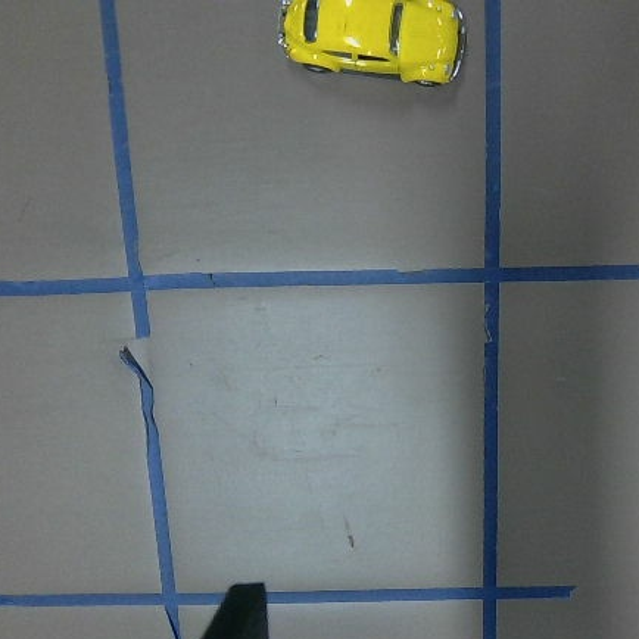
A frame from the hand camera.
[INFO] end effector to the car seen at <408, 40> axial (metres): 0.276
